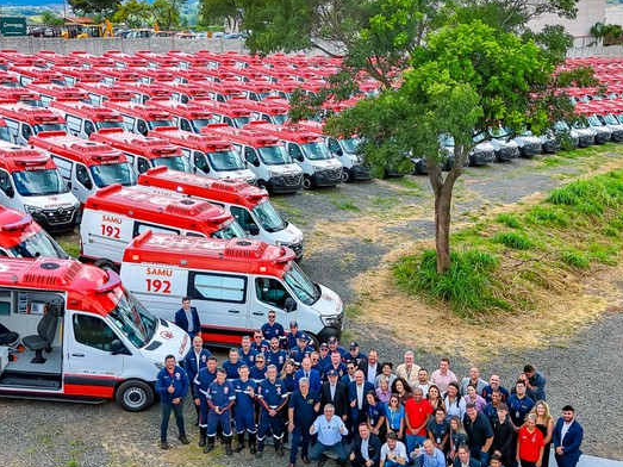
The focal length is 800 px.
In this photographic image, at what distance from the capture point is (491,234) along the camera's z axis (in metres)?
25.6

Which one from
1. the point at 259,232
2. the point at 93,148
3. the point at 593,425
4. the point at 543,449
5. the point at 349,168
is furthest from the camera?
the point at 349,168

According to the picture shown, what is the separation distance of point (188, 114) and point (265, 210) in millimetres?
12974

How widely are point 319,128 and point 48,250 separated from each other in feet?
57.4

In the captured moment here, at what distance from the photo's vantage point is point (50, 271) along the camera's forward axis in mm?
13260

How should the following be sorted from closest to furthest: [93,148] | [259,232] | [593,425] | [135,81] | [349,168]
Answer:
[593,425] → [259,232] → [93,148] → [349,168] → [135,81]

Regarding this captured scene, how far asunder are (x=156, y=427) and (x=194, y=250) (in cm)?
406

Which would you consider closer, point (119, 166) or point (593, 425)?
point (593, 425)

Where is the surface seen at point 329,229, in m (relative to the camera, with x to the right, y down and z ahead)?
(0.57, -0.13, 25.20)

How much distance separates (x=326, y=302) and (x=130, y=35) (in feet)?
223

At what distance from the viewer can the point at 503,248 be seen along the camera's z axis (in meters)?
24.0

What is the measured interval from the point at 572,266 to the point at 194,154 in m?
12.6

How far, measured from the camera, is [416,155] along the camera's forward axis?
1917 cm

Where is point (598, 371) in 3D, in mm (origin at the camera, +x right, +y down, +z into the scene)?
(6019, 2884, 16632)

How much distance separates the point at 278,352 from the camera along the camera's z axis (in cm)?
1323

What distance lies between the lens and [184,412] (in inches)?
533

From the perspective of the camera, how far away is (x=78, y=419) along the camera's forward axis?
13.0 m

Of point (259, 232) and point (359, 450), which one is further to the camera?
point (259, 232)

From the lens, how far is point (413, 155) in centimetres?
1945

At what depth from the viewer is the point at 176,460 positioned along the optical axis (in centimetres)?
1203

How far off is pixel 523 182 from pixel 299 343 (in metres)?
22.8

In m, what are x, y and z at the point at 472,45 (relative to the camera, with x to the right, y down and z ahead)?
(3.73, -4.35, 18.32)

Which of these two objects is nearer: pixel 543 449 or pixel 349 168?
pixel 543 449
